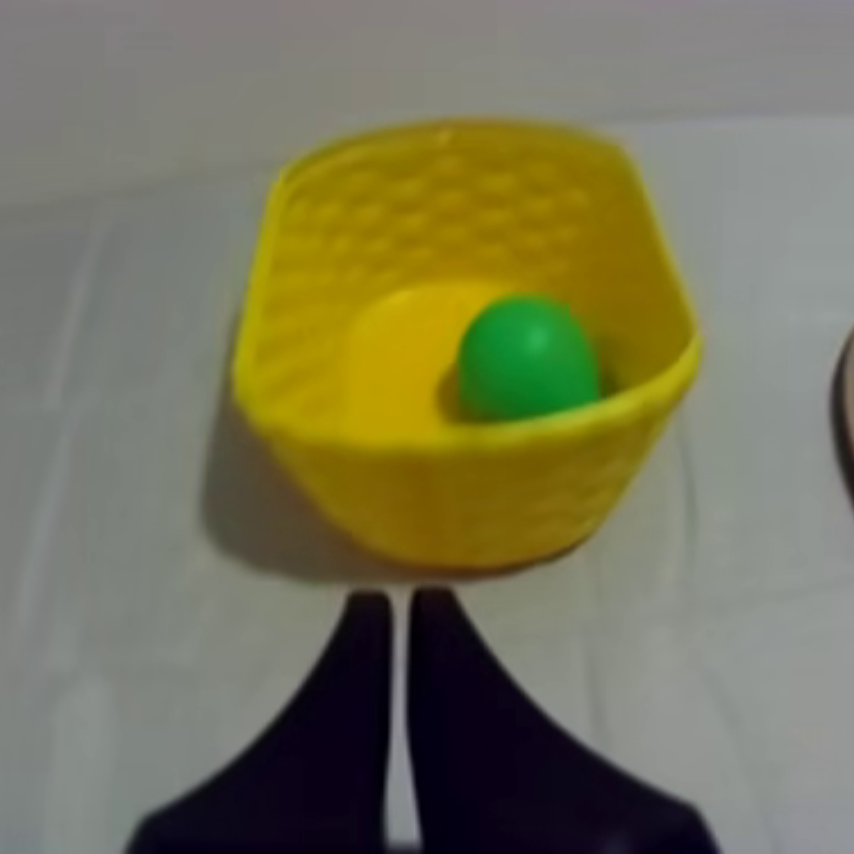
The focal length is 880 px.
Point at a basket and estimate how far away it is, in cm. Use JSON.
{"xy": [466, 489], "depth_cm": 33.8}
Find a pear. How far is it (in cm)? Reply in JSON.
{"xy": [528, 355], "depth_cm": 41.1}
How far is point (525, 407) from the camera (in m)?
0.411
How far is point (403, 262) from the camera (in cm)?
51.9
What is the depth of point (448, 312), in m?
0.525
